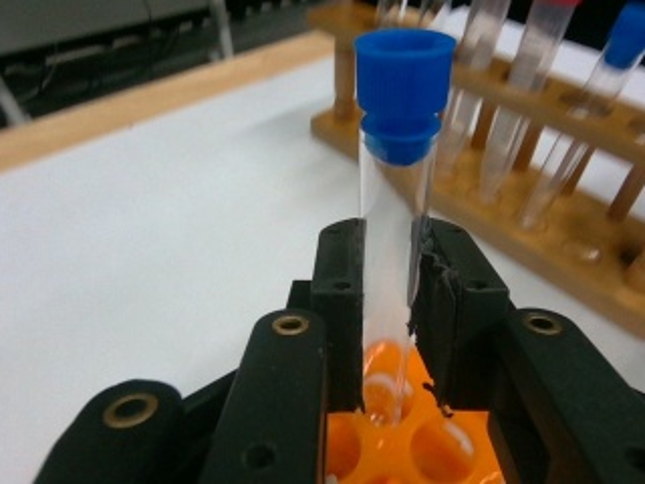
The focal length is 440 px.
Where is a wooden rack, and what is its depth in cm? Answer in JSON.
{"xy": [623, 263], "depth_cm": 21.8}
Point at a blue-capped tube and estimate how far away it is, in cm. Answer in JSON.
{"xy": [404, 55], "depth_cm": 5.5}
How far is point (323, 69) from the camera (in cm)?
40.0
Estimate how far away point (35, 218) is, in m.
0.26
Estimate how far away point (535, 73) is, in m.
0.19
